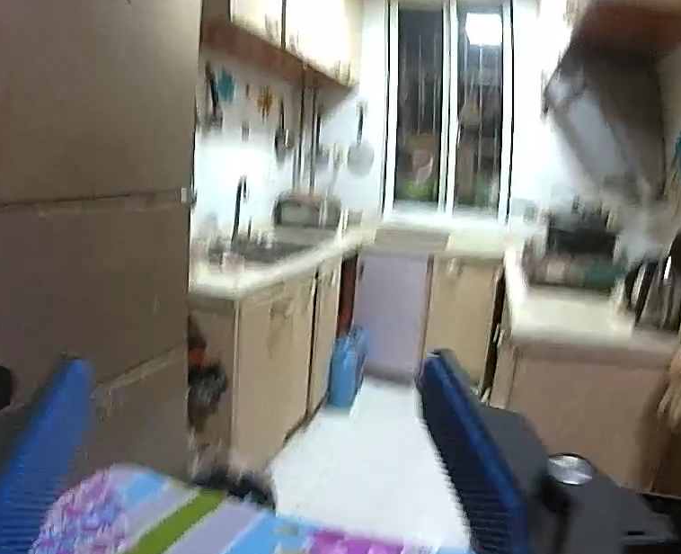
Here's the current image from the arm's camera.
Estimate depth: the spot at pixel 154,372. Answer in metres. 1.130 metres.
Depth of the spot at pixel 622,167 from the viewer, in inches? 78.5 inches.
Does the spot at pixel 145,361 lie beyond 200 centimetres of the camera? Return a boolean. False
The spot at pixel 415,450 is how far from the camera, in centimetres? 235.3 centimetres.
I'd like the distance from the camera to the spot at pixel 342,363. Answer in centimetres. 271.5 centimetres.
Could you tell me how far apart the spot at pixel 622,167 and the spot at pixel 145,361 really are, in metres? 1.878 metres.
